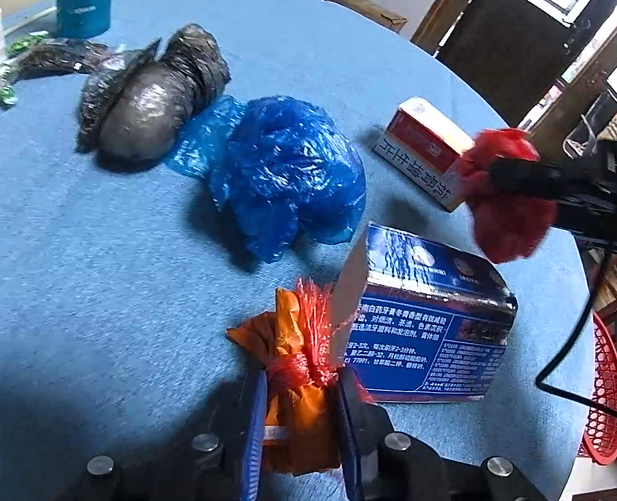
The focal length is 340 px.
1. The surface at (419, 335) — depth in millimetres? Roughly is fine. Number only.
122
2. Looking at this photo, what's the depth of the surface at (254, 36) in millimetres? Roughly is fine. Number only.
328
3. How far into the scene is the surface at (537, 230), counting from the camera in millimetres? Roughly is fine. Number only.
155
